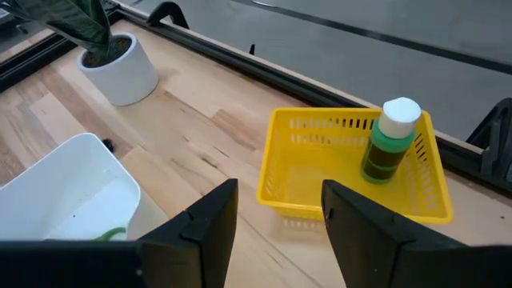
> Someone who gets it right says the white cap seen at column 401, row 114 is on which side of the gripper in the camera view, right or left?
Right
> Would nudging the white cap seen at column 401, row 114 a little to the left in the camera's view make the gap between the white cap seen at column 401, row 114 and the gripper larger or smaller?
Smaller
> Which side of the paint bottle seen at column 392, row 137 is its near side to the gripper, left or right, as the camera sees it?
Left
